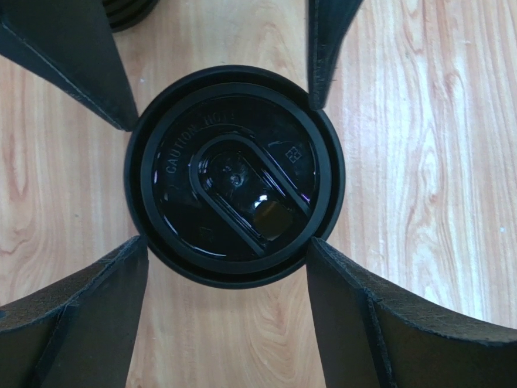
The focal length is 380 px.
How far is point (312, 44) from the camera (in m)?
0.109
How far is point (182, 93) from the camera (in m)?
0.143
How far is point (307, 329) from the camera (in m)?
0.237
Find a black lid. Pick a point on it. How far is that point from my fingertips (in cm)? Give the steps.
Where the fingertips would meet: pixel (226, 250), depth ≈ 14.9 cm
Black lid: pixel (235, 176), depth ≈ 14.0 cm
Forward = object depth − fingertip depth = 14.0 − 14.9 = -0.9 cm
Right of the fingertips ≈ 0.3 cm
Down from the fingertips ≈ -2.9 cm
Straight-line distance = √(forward² + right² + down²) = √((-0.9)² + 0.3² + (-2.9)²) = 3.1 cm
